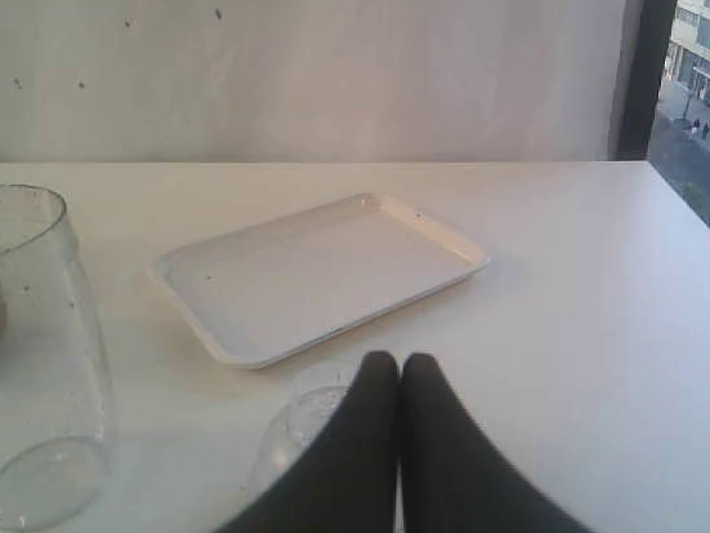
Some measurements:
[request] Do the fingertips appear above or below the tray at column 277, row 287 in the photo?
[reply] below
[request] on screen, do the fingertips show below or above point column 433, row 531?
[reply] above
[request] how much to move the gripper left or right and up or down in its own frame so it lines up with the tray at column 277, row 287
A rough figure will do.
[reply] left by 9 cm; down by 13 cm
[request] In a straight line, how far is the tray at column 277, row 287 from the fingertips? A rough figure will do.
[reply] around 40 cm
